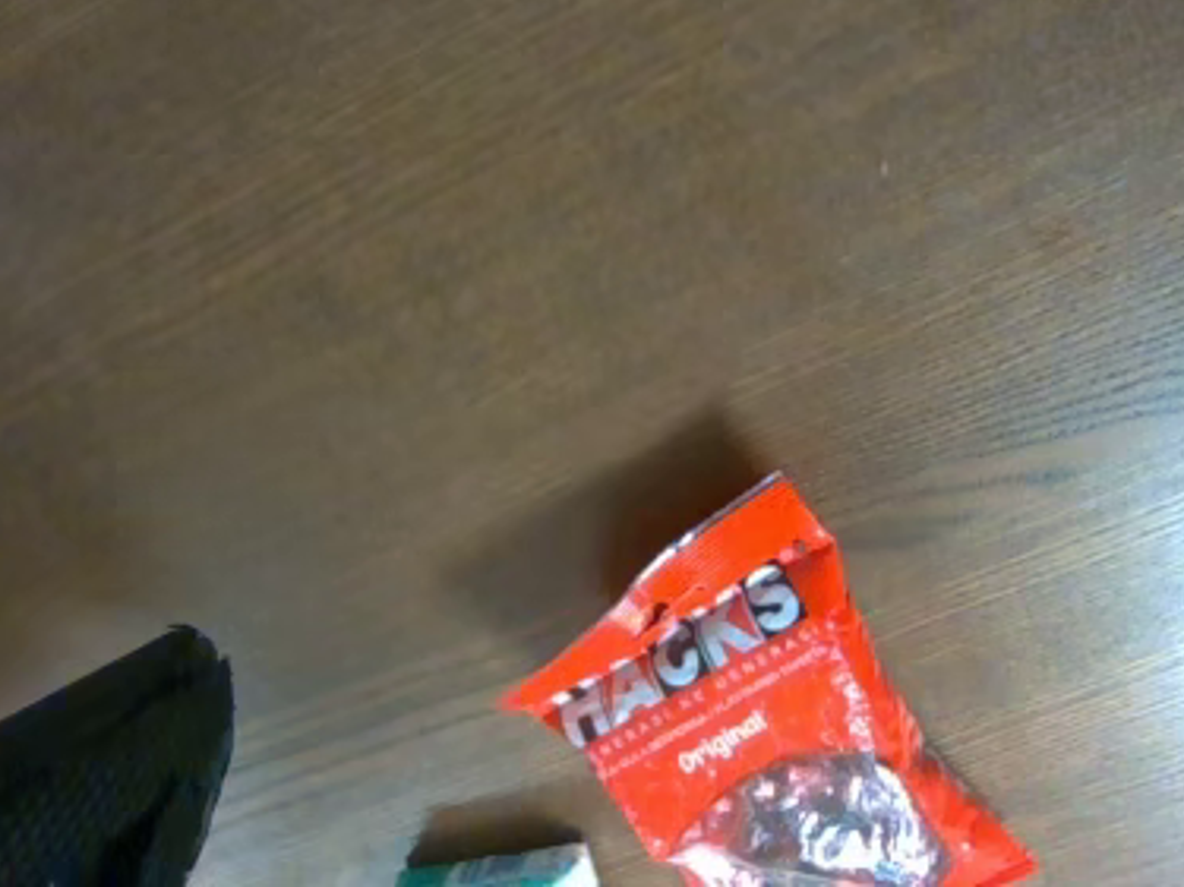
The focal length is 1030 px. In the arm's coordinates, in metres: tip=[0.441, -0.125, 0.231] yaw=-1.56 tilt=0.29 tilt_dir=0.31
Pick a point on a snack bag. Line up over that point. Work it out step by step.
Snack bag: at (718, 696)
Spot straight below the gripper: (783, 310)
Error right in the picture: about -0.017 m
Error up in the picture: about -0.115 m
Picture right, in the arm's axes = (cos(yaw), sin(yaw)) = (cos(-1.56), sin(-1.56)) = (0.011, -1.000)
Picture up, in the arm's axes = (-sin(yaw), cos(yaw)) = (1.000, 0.011)
Move = error right * picture right + error up * picture up = -0.017 * (0.011, -1.000) + (-0.115) * (1.000, 0.011) = (-0.115, 0.016) m
New position = tip + move = (0.441, -0.125) + (-0.115, 0.016) = (0.326, -0.109) m
Length of the move = sqrt((-0.115)^2 + 0.016^2) = 0.116 m
Lined up already (within 0.02 m)? 0.116 >= 0.02, so no
